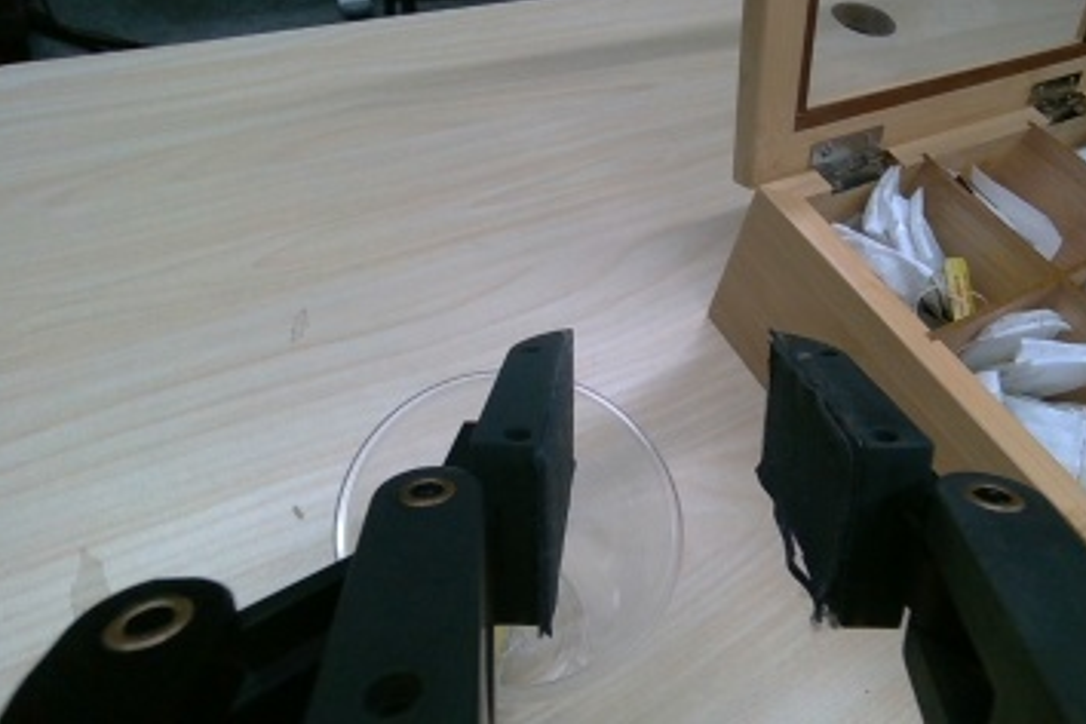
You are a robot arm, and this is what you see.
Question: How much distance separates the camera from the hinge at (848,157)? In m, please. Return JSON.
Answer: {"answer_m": 0.262}

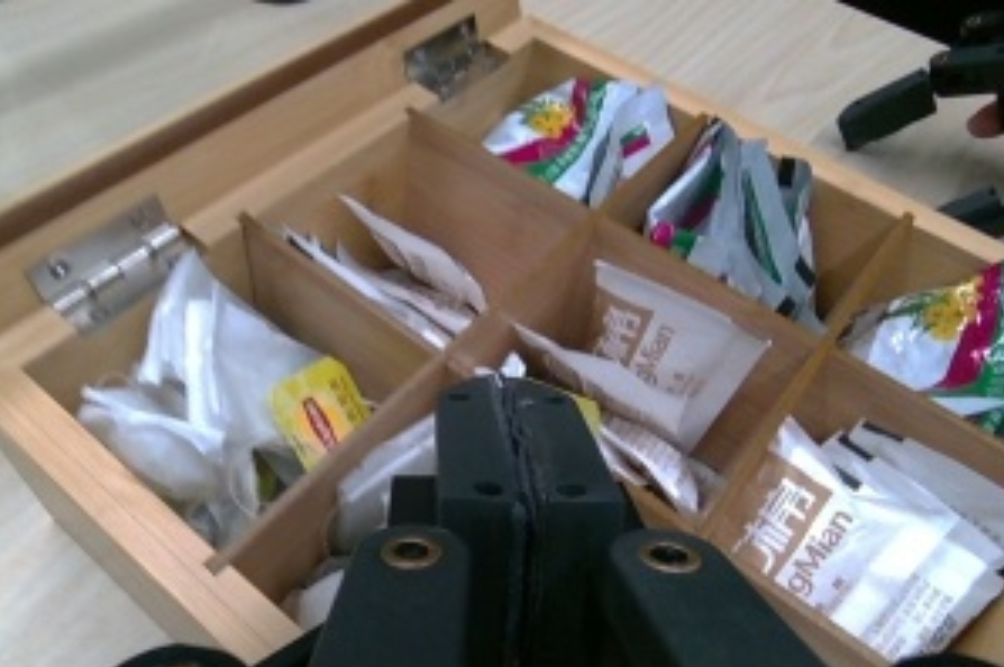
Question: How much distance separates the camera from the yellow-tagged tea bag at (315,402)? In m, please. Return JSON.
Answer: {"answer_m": 0.181}

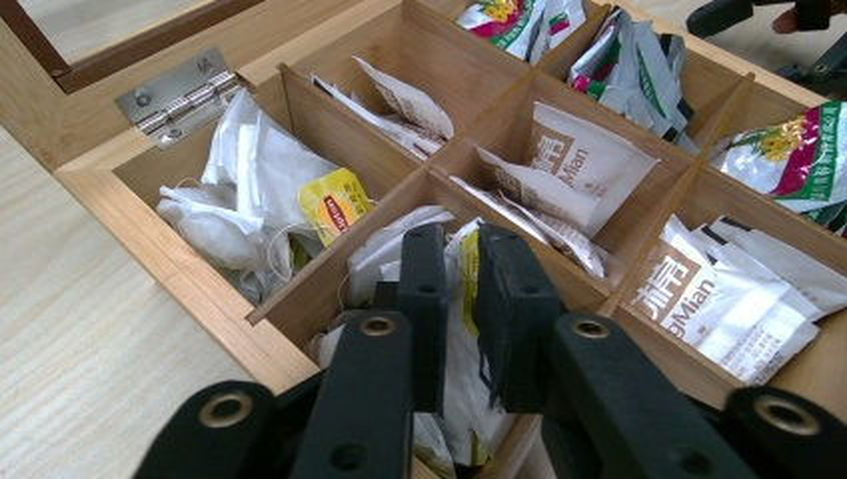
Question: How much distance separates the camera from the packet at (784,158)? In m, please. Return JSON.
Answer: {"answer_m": 0.172}

